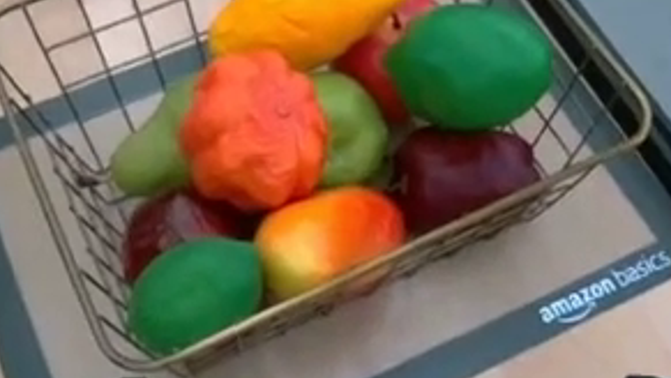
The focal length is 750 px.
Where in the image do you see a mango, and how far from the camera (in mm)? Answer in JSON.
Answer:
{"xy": [310, 3], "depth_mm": 409}

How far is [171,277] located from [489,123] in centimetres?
18.6

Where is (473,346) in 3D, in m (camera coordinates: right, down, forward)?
(0.081, 0.093, 0.433)

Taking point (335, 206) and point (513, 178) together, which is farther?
point (513, 178)

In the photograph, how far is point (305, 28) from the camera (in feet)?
1.354

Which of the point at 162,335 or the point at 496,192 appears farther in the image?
the point at 496,192

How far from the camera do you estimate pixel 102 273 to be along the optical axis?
0.451 metres

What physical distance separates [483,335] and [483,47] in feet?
0.541

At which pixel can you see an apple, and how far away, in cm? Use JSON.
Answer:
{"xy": [469, 171], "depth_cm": 42.3}

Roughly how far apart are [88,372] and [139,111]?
183mm

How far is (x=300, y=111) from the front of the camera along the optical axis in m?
0.375

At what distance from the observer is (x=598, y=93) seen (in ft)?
1.714

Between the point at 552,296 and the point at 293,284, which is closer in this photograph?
the point at 293,284

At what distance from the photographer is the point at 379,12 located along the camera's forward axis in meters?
0.417

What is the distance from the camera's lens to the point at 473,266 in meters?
0.459

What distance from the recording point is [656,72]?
5.289 feet

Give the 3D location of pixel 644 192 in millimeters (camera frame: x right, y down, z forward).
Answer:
(198, 3, 487)

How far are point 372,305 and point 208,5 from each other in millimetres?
259

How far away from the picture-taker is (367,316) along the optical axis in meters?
0.441
